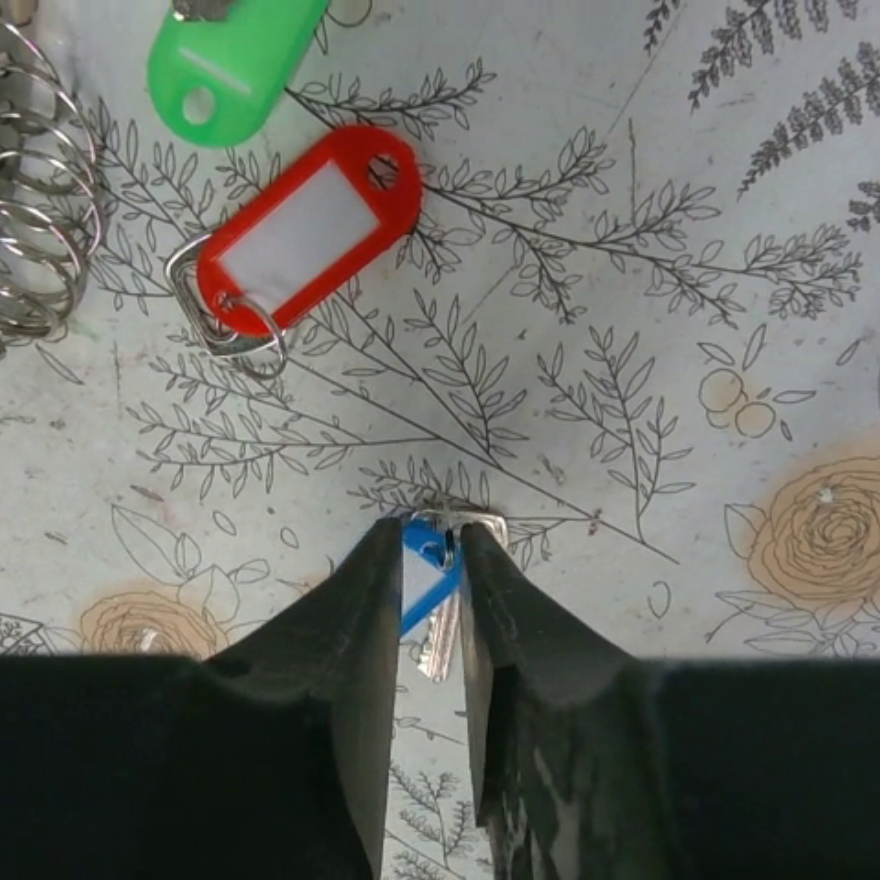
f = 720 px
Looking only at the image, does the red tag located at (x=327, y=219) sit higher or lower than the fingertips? The red tag located at (x=327, y=219) is higher in the image.
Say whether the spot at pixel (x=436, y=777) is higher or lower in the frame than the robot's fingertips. The spot at pixel (x=436, y=777) is lower in the frame.
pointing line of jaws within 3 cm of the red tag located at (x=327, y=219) Nope.
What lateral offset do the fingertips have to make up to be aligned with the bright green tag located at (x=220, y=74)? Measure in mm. Roughly 34 mm to the left.
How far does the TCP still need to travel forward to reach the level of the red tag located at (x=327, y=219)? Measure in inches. Estimated 1.4 in.
